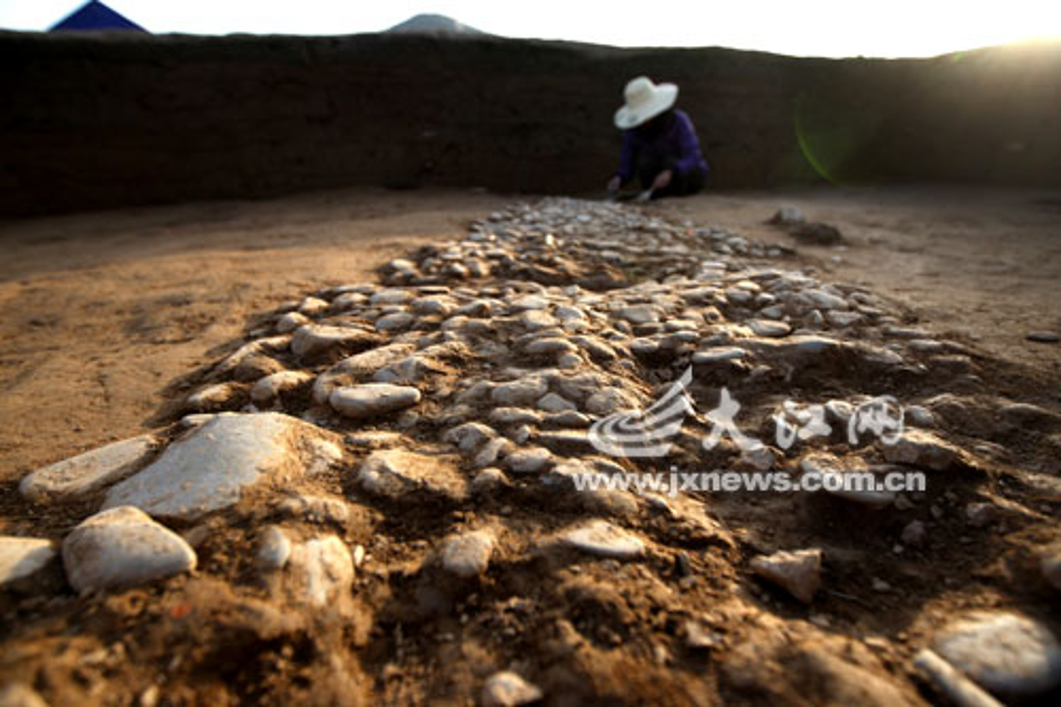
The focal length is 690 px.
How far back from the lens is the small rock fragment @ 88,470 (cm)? 79.5
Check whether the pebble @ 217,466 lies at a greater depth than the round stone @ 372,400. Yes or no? no
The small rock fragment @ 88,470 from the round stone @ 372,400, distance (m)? 0.335
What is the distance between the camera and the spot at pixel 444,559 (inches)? 26.7
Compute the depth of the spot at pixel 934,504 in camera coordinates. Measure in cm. 77.4
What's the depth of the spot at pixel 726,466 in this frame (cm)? 86.3
